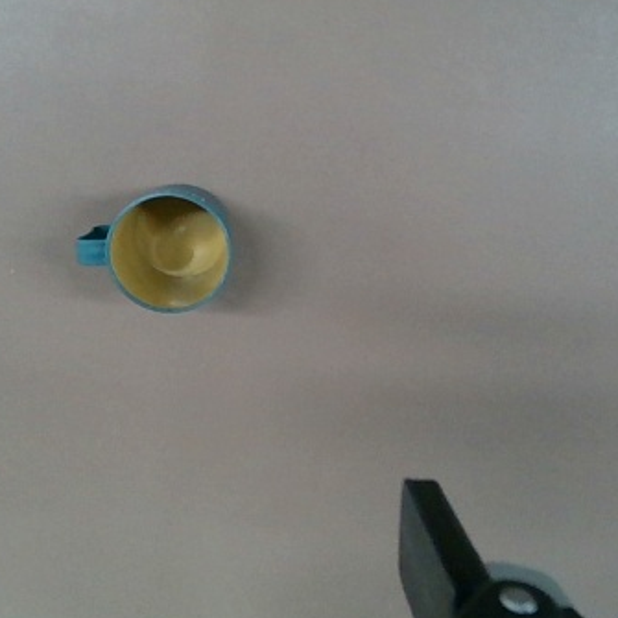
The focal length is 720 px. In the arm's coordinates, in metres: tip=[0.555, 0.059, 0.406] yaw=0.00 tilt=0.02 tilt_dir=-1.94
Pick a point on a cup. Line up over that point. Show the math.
Cup: pixel (165, 248)
Spot straight below the gripper: (229, 256)
Offset right in the image ≈ -0.052 m
Offset up in the image ≈ -0.005 m
Image right, in the arm's axes = (cos(yaw), sin(yaw)) = (cos(0.00), sin(0.00)) = (1.000, 0.000)
Image up, in the arm's axes = (-sin(yaw), cos(yaw)) = (0.000, 1.000)
Move = offset right * image right + offset up * image up = -0.052 * (1.000, 0.000) + (-0.005) * (0.000, 1.000) = (-0.052, -0.005) m
Goal = tip + move = (0.555, 0.059) + (-0.052, -0.005) = (0.503, 0.054) m
Length of the move = sqrt((-0.052)^2 + (-0.005)^2) = 0.052 m
Lined up before the move (within 0.02 m)? 0.052 >= 0.02, so no
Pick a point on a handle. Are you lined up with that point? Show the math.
Handle: pixel (91, 244)
Spot straight below the gripper: (229, 256)
Offset right in the image ≈ -0.093 m
Offset up in the image ≈ 0.011 m
Image right, in the arm's axes = (cos(yaw), sin(yaw)) = (cos(0.00), sin(0.00)) = (1.000, 0.000)
Image up, in the arm's axes = (-sin(yaw), cos(yaw)) = (0.000, 1.000)
Move = offset right * image right + offset up * image up = -0.093 * (1.000, 0.000) + 0.011 * (0.000, 1.000) = (-0.093, 0.011) m
Goal = tip + move = (0.555, 0.059) + (-0.093, 0.011) = (0.462, 0.070) m
Length of the move = sqrt((-0.093)^2 + 0.011^2) = 0.094 m
Lined up (within 0.02 m)? 0.094 >= 0.02, so no
